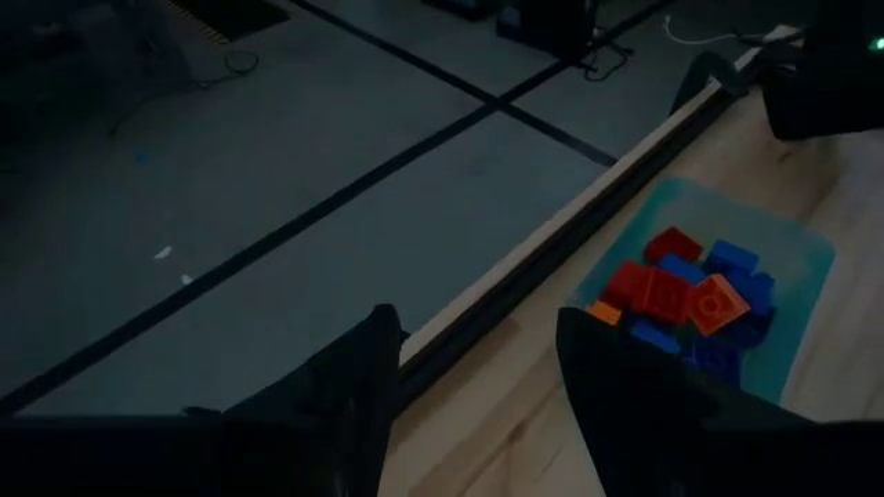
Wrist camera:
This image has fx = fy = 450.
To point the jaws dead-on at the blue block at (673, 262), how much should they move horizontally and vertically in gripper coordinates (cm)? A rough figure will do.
Shift 17 cm right and 7 cm down.
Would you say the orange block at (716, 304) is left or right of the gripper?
For the orange block at (716, 304), it's right.
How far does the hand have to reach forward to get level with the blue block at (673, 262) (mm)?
About 226 mm along the axis.
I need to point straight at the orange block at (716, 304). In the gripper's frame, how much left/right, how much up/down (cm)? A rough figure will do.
Move 18 cm right and 8 cm down.
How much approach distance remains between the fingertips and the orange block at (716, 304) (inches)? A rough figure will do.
The orange block at (716, 304) is 7 in ahead.
